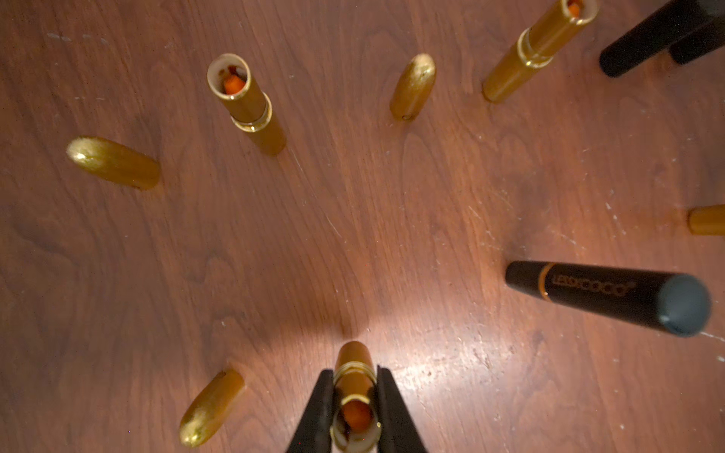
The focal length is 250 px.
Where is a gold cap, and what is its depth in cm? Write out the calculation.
Pixel: (104, 157)
Edge pixels: (106, 179), (120, 144)
Span in the image = √((120 - 106)² + (179 - 144)²) = 38 px
Physical span ≈ 1.8 cm
Depth = focal length · physical span / span in the image = 250 · 1.8 / 38 = 11.8 cm
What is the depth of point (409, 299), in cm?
15.8
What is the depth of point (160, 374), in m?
0.148
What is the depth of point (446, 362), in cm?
15.8
